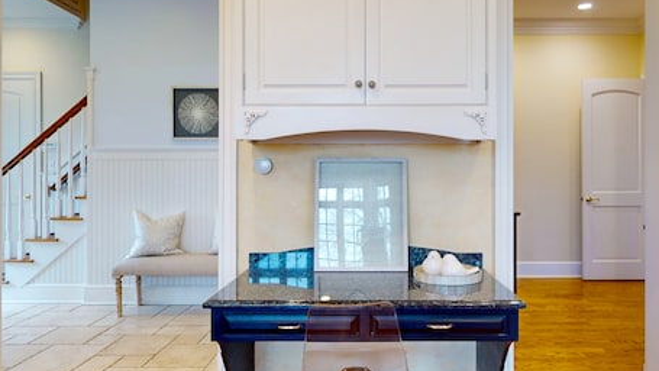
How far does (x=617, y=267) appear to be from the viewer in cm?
577

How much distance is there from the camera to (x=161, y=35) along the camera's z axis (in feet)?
17.0

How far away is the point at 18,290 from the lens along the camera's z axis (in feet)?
17.8

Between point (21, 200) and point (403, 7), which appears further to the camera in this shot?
point (21, 200)

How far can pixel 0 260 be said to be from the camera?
3080mm

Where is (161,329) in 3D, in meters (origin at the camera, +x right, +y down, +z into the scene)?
(-1.31, 1.13, 4.43)

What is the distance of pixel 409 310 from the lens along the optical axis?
212 cm

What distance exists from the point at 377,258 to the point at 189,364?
1.68 metres

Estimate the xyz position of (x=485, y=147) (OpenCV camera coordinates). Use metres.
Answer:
(0.78, -0.19, 2.64)

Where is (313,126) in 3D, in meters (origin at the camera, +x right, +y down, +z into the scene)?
(-0.07, -0.26, 2.40)

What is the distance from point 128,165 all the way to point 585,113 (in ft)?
15.6

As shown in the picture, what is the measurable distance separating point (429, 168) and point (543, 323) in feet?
7.45

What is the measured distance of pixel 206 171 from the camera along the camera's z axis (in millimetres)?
5107

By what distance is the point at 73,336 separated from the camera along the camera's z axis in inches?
169

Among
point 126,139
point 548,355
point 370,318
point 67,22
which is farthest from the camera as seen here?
point 67,22

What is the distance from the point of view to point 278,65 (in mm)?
2408

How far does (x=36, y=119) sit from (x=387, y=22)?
19.1ft

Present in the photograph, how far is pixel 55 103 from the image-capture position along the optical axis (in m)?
6.83

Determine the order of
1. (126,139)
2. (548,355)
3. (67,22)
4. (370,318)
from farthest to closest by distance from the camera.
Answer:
(67,22) > (126,139) > (548,355) > (370,318)

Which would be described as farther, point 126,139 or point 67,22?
point 67,22

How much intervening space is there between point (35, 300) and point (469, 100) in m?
4.77

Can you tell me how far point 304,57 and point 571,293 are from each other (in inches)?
162

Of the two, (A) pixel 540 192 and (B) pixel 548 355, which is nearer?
(B) pixel 548 355
